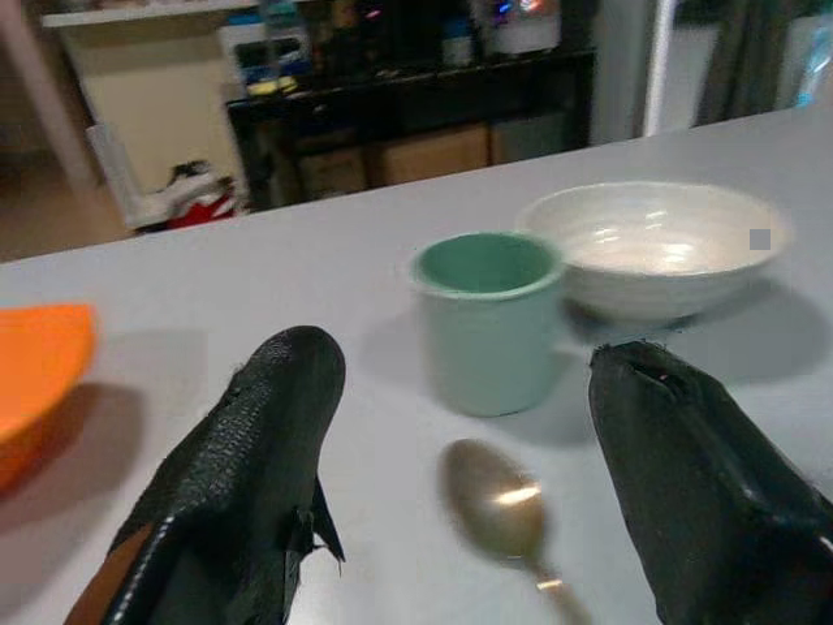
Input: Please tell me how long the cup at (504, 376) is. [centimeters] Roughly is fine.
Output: It measures roughly 10 cm.
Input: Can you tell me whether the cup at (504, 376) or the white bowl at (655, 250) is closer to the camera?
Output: I'd say the cup.
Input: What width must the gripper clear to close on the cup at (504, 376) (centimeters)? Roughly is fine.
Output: Best guess: 7 cm.
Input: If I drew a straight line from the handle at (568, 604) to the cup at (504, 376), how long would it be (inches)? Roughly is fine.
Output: Estimated: 4 in.
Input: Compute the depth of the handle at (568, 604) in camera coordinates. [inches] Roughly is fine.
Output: The camera is 8 in from the handle at (568, 604).
